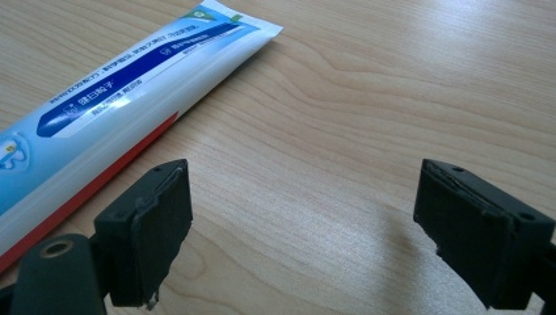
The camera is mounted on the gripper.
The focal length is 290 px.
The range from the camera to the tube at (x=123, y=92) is 4.7 inches.
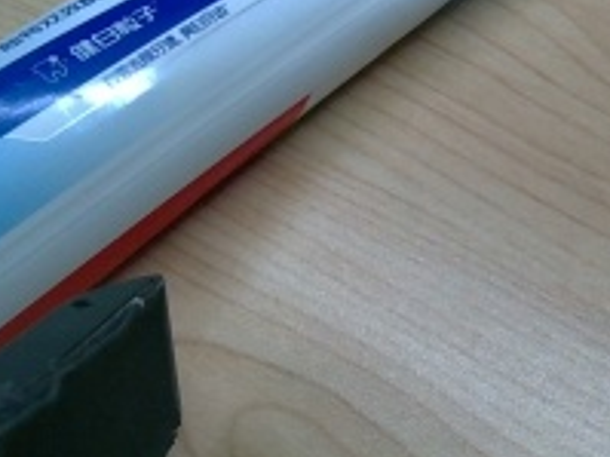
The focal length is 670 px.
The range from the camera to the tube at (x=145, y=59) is 4.5 inches.
